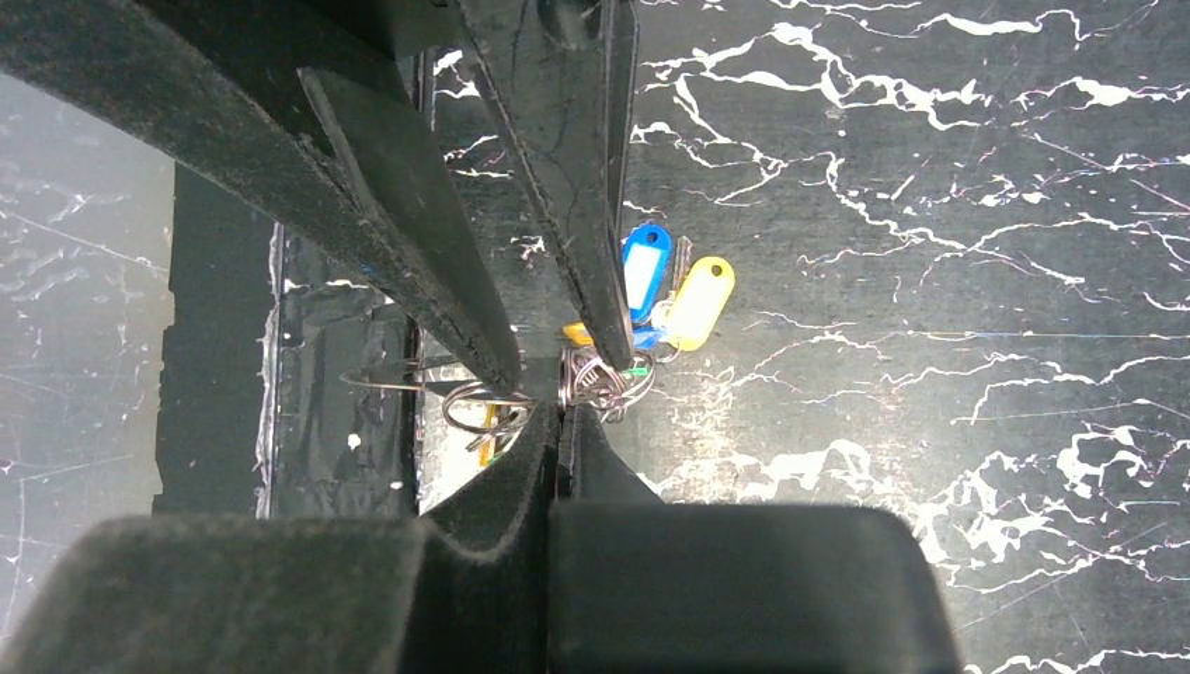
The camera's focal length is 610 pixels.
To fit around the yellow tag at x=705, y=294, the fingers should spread 0.022 meters.
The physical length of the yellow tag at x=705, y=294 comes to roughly 0.049 meters.
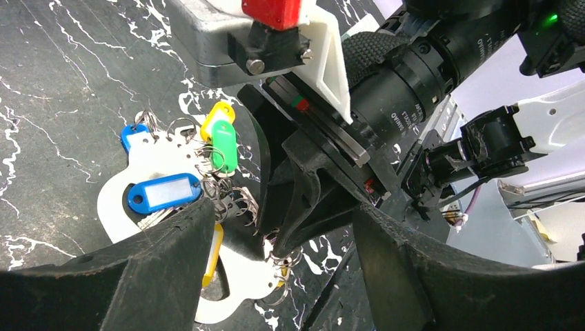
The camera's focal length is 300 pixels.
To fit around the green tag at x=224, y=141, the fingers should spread 0.020 meters.
